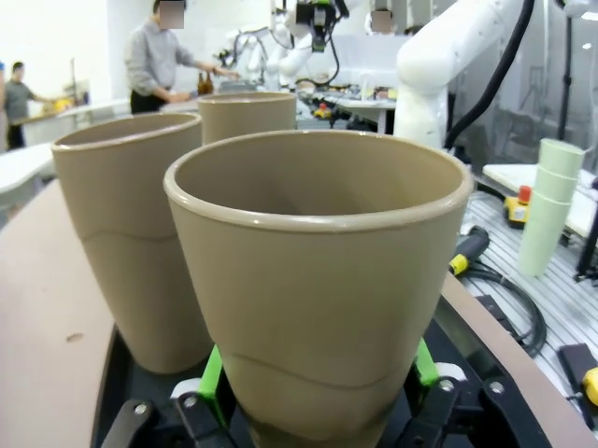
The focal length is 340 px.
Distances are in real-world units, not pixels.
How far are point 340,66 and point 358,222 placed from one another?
2.310 metres

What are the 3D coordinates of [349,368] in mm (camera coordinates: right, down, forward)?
(13, 33, 77)

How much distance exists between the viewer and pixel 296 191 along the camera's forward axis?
5.01 inches

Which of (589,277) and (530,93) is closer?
(589,277)

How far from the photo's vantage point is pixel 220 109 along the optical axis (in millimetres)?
244

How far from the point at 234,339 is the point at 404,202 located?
0.070 meters

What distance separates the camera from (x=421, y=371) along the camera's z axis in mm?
102

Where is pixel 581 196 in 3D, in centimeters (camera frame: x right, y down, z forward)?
(79.6, -9.3, 71.6)

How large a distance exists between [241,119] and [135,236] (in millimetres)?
133

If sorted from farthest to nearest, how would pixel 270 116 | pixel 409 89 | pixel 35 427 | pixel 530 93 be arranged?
pixel 530 93, pixel 409 89, pixel 270 116, pixel 35 427

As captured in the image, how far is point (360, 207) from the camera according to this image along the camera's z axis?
4.91 inches

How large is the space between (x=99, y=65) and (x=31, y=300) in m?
3.636

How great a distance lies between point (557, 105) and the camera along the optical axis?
2.266 metres

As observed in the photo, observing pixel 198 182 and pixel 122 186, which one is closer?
pixel 198 182

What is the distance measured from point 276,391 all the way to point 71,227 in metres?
0.453

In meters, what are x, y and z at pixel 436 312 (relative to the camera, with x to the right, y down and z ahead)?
(0.114, 0.068, 0.258)

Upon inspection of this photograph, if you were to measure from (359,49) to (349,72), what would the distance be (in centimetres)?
16.8

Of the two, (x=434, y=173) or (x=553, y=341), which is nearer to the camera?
(x=434, y=173)

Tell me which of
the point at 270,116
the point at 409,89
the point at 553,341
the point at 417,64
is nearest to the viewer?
the point at 270,116

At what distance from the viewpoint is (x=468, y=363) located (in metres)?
0.212

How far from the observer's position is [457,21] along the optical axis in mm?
493

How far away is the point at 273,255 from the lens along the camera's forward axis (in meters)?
0.060

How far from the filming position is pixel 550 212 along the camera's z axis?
1.576 feet
